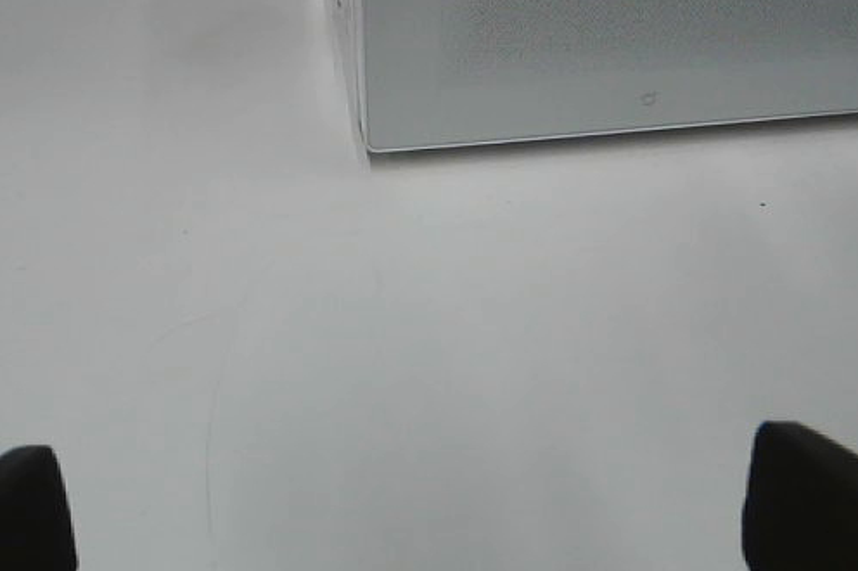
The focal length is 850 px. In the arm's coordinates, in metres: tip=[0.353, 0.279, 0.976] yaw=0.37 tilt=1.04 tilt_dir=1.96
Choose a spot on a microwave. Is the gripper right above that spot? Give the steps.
Microwave: at (488, 32)
Spot straight below the gripper: below the image
Gap right in the image ≈ 0.043 m
Gap up in the image ≈ 0.358 m
Image right, in the arm's axes = (cos(yaw), sin(yaw)) = (cos(0.37), sin(0.37)) = (0.932, 0.362)
Image up, in the arm's axes = (-sin(yaw), cos(yaw)) = (-0.362, 0.932)
Move = gap right · image right + gap up · image up = 0.043 · (0.932, 0.362) + 0.358 · (-0.362, 0.932) = (-0.090, 0.349) m
New position = tip + move = (0.353, 0.279) + (-0.090, 0.349) = (0.263, 0.628) m
Length of the move = √((-0.090)² + 0.349²) = 0.360 m
Lined up (within 0.02 m)? 0.360 ≥ 0.02, so no
